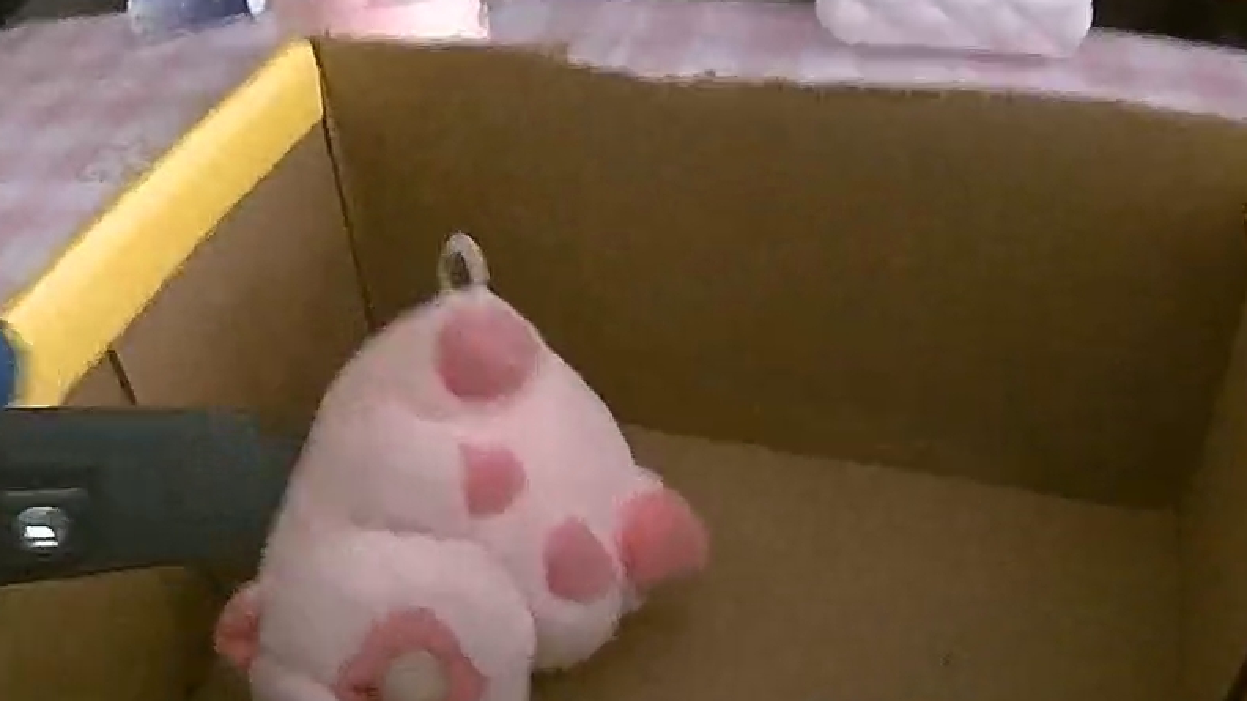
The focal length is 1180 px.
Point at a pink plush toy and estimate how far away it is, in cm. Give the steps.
Position in the image: (471, 526)
Edge pixels: (252, 693), (592, 390)
Span in the image = √((592 − 252)² + (693 − 390)²) = 455 px
Physical span ≈ 8.9 cm
Depth = focal length × physical span / span in the image = 1180 × 8.9 / 455 = 23.1 cm
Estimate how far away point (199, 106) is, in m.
0.51
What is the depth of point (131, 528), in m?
0.10
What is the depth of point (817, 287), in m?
0.28
